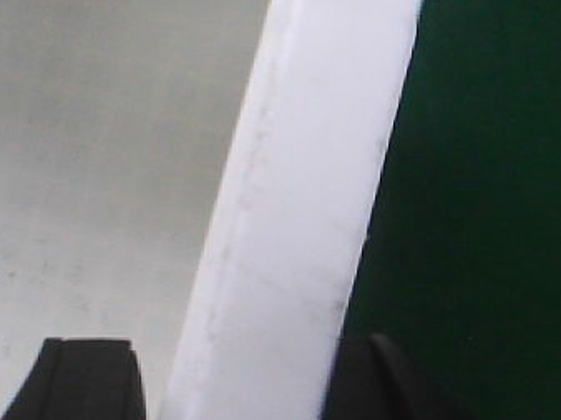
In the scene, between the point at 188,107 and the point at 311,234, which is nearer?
the point at 311,234

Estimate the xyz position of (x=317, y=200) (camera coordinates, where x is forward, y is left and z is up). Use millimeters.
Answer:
(96, -4, 1)

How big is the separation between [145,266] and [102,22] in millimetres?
100

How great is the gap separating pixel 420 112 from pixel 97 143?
14.7cm

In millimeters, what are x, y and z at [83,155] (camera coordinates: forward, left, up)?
(321, 78, 22)

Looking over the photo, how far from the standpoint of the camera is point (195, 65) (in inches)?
12.55

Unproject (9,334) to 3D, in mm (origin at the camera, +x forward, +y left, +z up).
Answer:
(308, 103, -47)

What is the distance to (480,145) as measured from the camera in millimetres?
372

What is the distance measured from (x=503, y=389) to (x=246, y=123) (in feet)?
0.941

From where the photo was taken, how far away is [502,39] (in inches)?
15.02

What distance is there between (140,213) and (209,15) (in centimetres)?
8.2

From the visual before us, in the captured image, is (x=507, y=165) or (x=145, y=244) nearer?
(x=145, y=244)

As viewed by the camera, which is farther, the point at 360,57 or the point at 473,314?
the point at 473,314

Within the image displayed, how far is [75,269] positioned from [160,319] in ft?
0.126

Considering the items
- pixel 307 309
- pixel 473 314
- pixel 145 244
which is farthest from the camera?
pixel 473 314

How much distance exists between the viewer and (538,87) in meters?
0.376

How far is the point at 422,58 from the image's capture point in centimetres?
38.2

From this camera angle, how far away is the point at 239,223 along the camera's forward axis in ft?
0.308

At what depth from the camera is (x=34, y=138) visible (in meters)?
0.324

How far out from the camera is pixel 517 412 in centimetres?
35.2

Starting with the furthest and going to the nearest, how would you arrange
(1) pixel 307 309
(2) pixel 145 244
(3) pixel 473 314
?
(3) pixel 473 314, (2) pixel 145 244, (1) pixel 307 309

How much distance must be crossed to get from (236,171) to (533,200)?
11.52 inches

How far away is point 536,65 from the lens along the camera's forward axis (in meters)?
0.378
